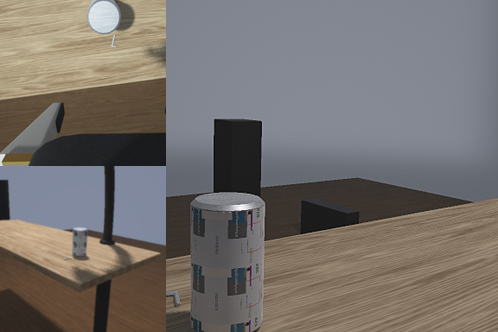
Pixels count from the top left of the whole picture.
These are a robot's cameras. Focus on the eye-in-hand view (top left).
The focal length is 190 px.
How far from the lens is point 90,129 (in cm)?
175.9

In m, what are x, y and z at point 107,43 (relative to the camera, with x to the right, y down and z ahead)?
(0.066, -0.105, 0.505)

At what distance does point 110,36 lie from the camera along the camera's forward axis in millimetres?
495

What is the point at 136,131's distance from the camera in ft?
5.669

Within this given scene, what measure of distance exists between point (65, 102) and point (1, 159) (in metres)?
1.547

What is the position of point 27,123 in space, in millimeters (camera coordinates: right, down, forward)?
(-498, 364, 1779)

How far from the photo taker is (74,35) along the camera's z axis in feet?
1.652

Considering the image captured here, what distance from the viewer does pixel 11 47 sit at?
53.6cm

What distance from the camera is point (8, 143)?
1.917m

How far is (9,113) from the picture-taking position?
1741 mm

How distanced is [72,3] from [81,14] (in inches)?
1.29

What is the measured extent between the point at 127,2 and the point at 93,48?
5.63 inches

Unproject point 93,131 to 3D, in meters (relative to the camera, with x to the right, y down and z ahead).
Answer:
(0.104, 0.456, 1.768)

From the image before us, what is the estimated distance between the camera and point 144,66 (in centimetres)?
52.5

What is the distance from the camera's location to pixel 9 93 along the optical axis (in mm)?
606
